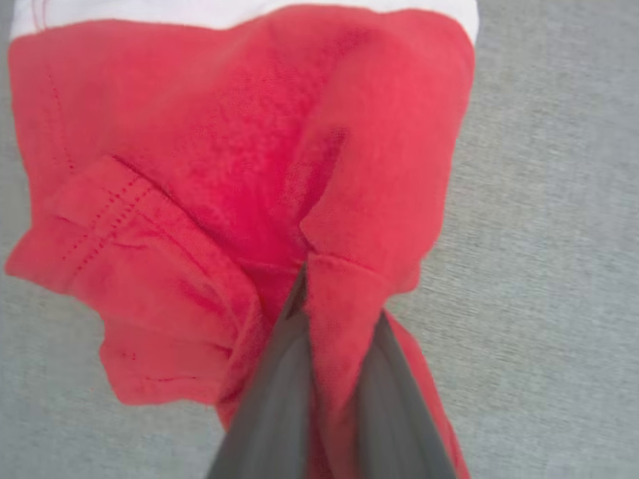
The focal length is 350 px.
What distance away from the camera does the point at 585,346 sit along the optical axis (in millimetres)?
153

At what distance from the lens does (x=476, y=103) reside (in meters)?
0.155

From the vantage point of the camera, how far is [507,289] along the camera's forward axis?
15.4cm

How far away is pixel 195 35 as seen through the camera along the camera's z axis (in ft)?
0.466

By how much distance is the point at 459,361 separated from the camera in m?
0.155

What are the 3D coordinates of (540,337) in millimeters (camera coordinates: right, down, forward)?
(97, 43, 154)

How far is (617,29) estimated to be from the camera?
0.511ft

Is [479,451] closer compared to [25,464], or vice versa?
[479,451]

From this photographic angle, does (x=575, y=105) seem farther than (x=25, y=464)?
No

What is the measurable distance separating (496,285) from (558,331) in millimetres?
34

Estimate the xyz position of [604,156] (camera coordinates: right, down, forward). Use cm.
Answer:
(12.7, -3.7, 15.3)

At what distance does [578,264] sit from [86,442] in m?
0.246

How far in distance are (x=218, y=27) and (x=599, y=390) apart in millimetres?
228

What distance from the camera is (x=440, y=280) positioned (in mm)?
155

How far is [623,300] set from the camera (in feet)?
0.501

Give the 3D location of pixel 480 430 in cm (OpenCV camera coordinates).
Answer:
(7.1, 8.5, 15.5)

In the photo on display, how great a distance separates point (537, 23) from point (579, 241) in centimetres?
10.1

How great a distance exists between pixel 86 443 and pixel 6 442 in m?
0.047

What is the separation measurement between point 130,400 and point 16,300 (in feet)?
0.252

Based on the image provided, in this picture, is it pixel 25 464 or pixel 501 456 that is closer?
pixel 501 456

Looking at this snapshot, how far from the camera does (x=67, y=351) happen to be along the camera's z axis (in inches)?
6.56
